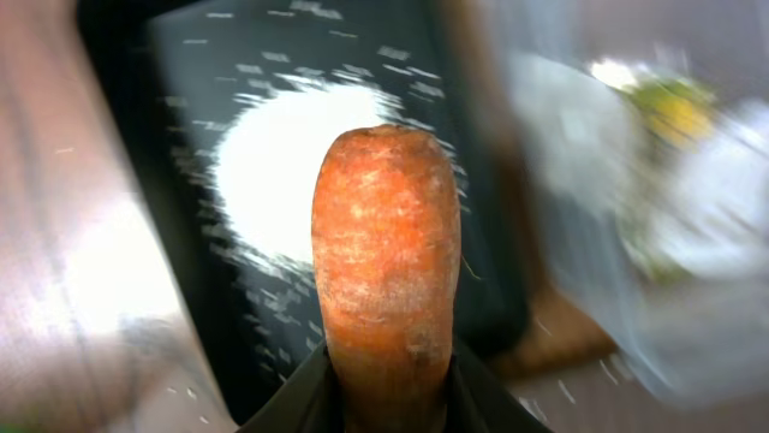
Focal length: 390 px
Getting the TCP in line with the black tray at [166, 47] takes 14cm to the left and 6cm up.
Along the gripper's pointing direction, the black tray at [166, 47] lies ahead of the fingertips by 19cm.
